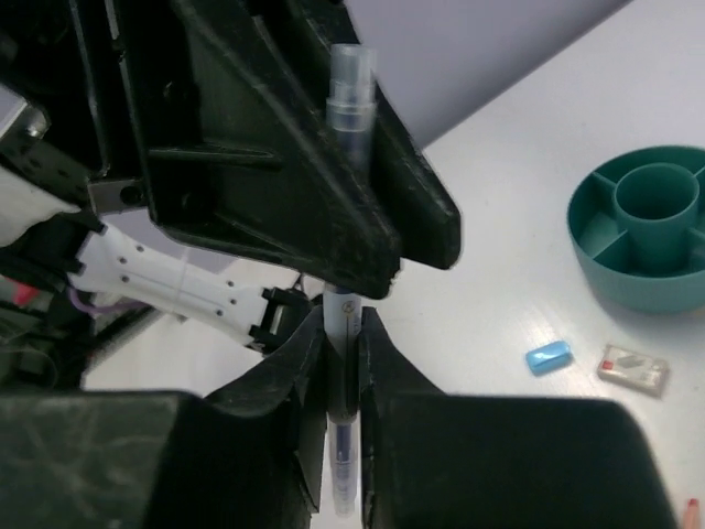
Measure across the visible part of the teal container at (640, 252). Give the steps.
Actual size ≈ 15.8 cm
Edges: (636, 151), (636, 309)
Size in the image = 309 - 151 = 158 px
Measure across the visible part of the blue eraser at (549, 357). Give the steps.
Actual size ≈ 4.4 cm
Edges: (529, 365), (570, 350)
Size in the image = sqrt((570 - 529)^2 + (365 - 350)^2) = 44 px
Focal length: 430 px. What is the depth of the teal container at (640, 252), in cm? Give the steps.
Distance from the camera = focal length * actual size / size in the image = 430 * 15.8 / 158 = 43.0 cm
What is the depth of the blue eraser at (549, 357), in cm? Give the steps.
Distance from the camera = focal length * actual size / size in the image = 430 * 4.4 / 44 = 43.0 cm
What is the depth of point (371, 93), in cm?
9.1
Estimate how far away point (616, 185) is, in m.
0.394
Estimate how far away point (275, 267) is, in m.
0.762
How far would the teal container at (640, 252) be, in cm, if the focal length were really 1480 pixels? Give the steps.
Distance from the camera = focal length * actual size / size in the image = 1480 * 15.8 / 158 = 148.0 cm
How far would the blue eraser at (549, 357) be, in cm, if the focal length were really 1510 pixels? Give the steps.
Distance from the camera = focal length * actual size / size in the image = 1510 * 4.4 / 44 = 151.0 cm
